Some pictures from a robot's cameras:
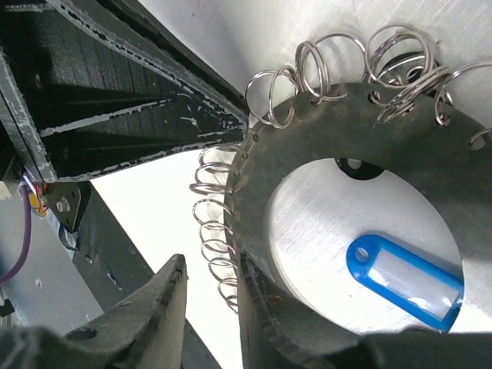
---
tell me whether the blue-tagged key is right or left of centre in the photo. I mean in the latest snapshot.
right

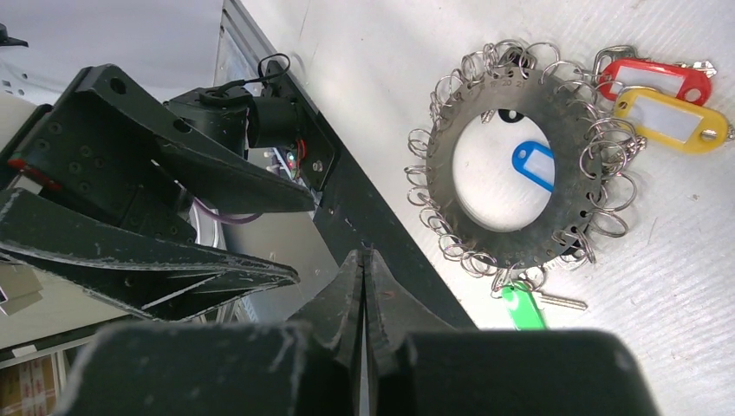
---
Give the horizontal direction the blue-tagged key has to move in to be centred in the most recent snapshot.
left

